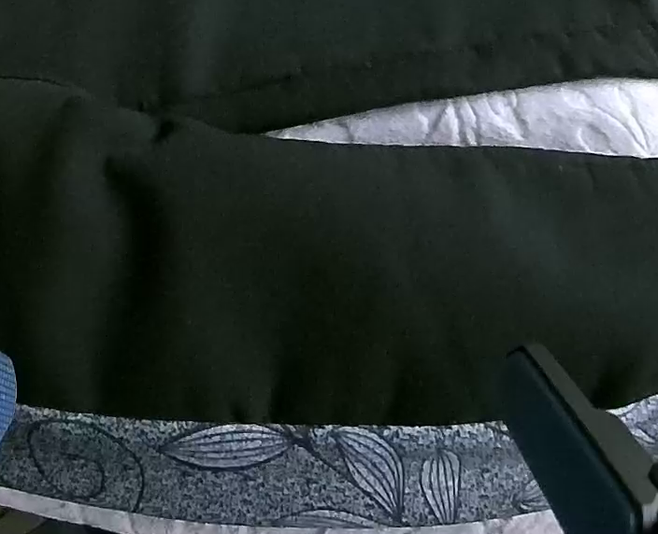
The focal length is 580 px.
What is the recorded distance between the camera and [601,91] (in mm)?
246

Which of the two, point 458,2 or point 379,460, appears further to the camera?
point 458,2

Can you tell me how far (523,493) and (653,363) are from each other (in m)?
0.08

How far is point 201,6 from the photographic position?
245 mm

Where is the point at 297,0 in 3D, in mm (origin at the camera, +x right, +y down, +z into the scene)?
(-13, -126, 252)

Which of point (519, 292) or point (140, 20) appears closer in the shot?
point (519, 292)

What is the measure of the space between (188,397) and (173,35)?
161mm

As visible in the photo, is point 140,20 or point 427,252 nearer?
point 427,252

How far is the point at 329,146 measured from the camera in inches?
8.63

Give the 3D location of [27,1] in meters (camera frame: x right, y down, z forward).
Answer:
(-0.147, -0.129, 0.233)

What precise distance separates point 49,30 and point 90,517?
0.24 metres

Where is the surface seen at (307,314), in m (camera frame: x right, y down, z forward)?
(-0.008, 0.017, 0.207)

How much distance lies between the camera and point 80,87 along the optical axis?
0.761 ft

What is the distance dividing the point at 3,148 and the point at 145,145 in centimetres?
6.4

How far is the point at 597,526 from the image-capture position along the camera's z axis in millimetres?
77

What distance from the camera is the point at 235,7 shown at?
248 mm

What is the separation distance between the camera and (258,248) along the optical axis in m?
0.20

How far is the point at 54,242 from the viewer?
0.20 m

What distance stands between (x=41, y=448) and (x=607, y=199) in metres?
0.26

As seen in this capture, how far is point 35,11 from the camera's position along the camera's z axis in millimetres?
233

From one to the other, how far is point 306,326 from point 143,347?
61 mm
